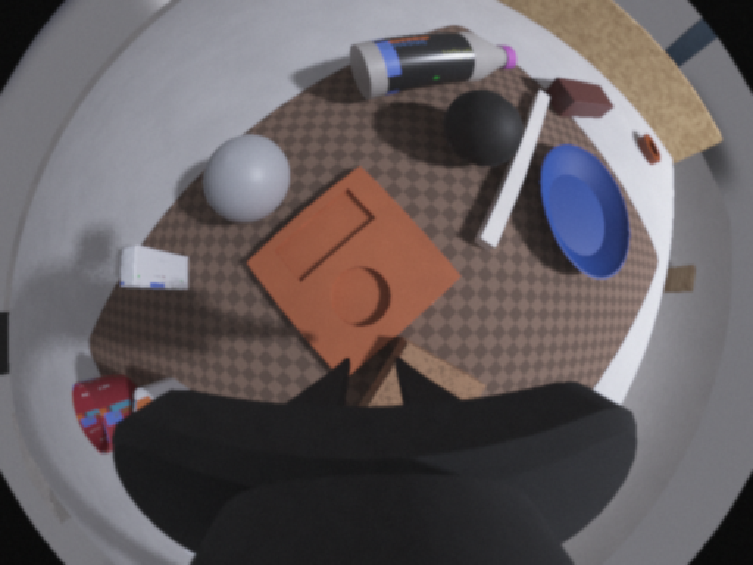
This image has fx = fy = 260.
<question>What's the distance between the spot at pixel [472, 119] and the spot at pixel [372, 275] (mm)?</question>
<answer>~138 mm</answer>
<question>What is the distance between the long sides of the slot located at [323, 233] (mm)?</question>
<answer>~33 mm</answer>
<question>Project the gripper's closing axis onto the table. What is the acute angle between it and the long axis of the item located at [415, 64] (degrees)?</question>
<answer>~21°</answer>
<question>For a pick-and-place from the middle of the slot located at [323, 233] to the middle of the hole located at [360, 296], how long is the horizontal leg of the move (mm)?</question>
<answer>~54 mm</answer>
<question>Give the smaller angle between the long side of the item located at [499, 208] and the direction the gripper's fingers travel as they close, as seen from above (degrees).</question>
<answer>~59°</answer>
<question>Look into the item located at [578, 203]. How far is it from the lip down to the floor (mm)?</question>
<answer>~21 mm</answer>
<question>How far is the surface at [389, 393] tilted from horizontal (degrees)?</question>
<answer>~0°</answer>
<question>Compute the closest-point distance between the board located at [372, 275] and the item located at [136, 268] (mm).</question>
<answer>~69 mm</answer>
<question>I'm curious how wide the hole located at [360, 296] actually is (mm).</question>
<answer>~44 mm</answer>
